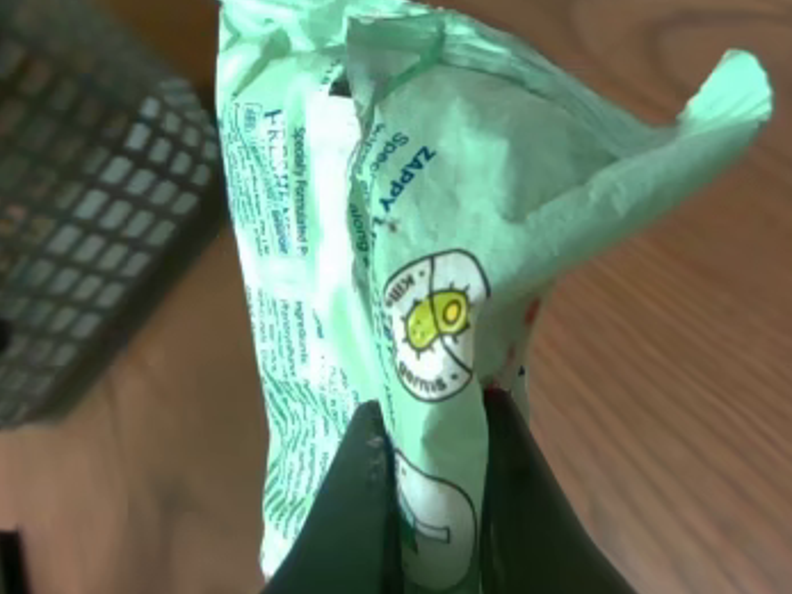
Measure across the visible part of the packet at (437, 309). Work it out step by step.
Physical span ≈ 6.3 cm
Edges: (401, 521), (486, 28)
Span in the image = √((486 - 401)² + (521 - 28)²) = 500 px
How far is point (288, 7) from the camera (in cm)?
11.5
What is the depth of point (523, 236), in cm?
8.1
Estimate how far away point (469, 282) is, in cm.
7.8
